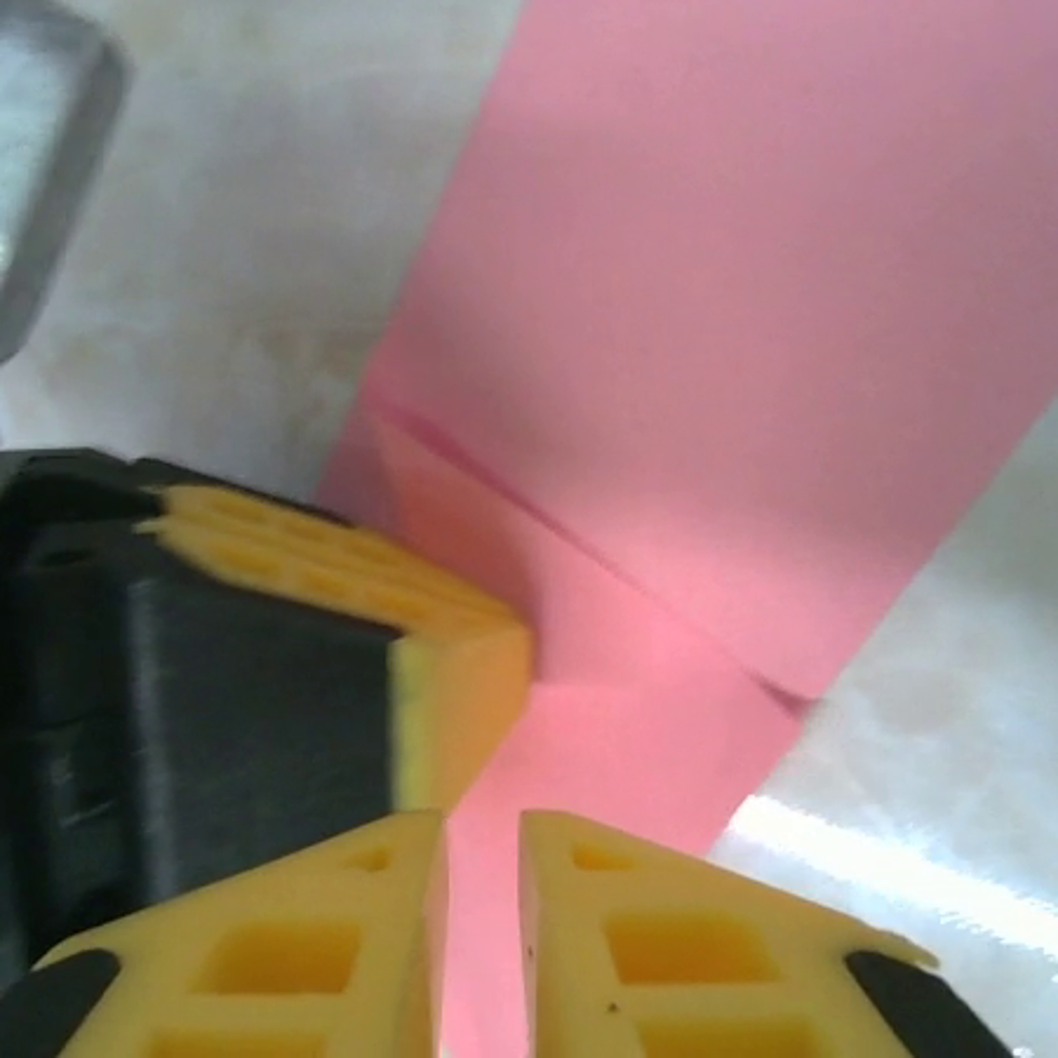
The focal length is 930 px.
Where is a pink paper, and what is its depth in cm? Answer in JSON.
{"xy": [805, 201], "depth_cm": 12.5}
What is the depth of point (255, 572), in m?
0.120
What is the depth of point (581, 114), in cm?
14.0
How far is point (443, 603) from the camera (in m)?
0.144
